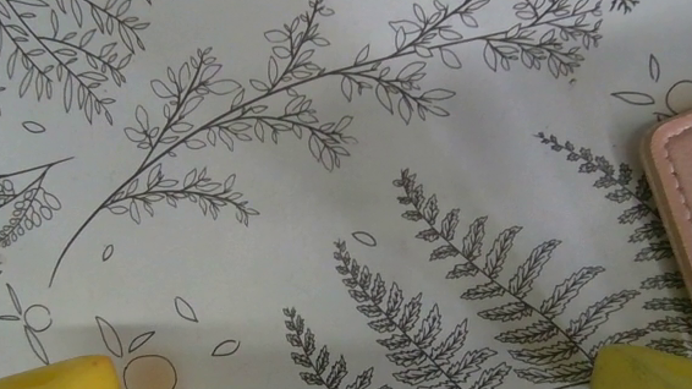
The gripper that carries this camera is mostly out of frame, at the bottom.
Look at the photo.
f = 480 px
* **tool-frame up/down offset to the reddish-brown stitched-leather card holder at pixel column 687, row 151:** Up by 42 mm
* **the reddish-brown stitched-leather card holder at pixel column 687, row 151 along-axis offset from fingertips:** 12 mm
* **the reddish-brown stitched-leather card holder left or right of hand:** Right
